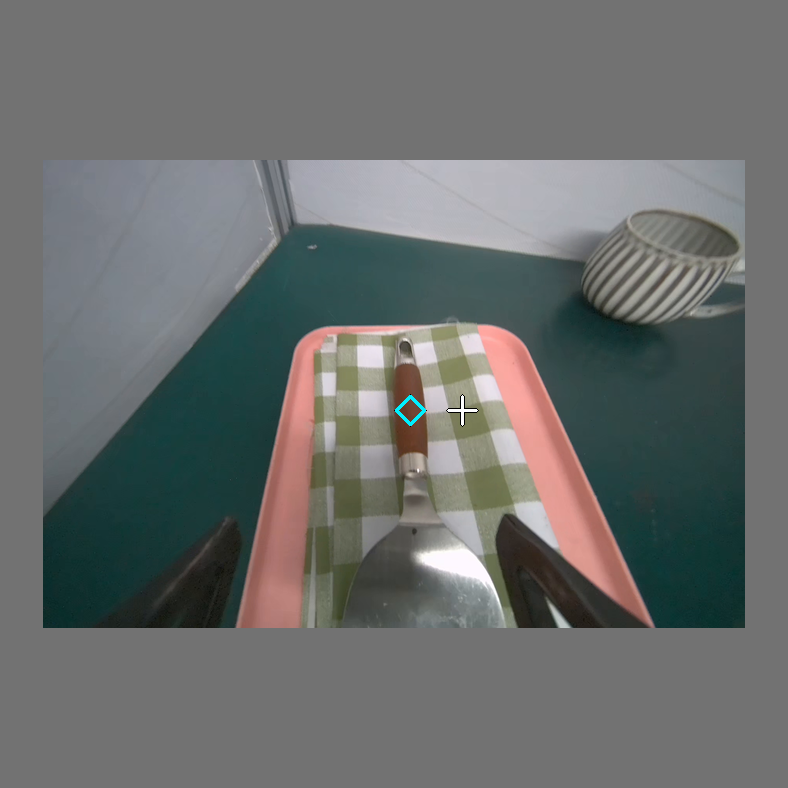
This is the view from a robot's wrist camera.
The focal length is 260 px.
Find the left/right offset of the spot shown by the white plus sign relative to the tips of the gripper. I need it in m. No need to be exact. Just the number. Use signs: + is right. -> 0.08
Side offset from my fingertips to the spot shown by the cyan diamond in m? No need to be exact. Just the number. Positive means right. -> 0.03
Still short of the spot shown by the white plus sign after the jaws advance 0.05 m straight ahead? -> yes
